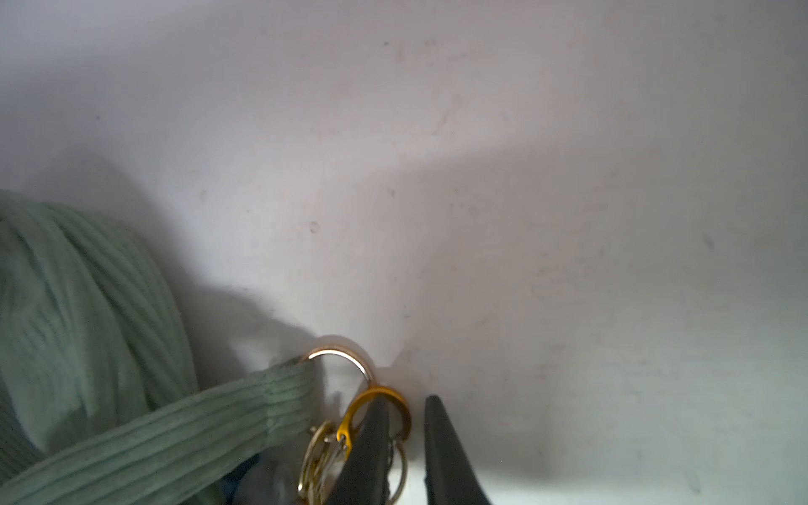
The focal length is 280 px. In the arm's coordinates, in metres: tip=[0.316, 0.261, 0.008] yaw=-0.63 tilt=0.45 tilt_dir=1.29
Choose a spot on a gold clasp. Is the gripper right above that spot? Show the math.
Gold clasp: at (405, 411)
Where the gripper would land: (406, 411)
Error right in the image ≈ 0.000 m
Error up in the image ≈ 0.002 m
Image right, in the arm's axes = (cos(yaw), sin(yaw)) = (cos(-0.63), sin(-0.63)) = (0.808, -0.589)
Image up, in the arm's axes = (-sin(yaw), cos(yaw)) = (0.589, 0.808)
Move = error right · image right + error up · image up = 0.000 · (0.808, -0.589) + 0.002 · (0.589, 0.808) = (0.001, 0.002) m
Target = tip + move = (0.316, 0.261) + (0.001, 0.002) = (0.317, 0.263) m
Distance to move = √(0.001² + 0.002²) = 0.002 m
Lined up (within 0.02 m)? 0.002 < 0.02, so yes
